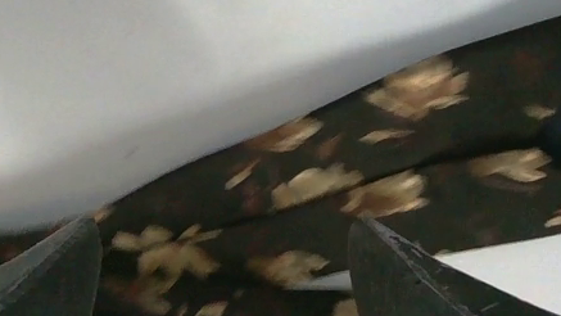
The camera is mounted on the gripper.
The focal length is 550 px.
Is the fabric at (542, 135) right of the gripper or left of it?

right

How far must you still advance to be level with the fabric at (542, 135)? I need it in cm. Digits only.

4.4

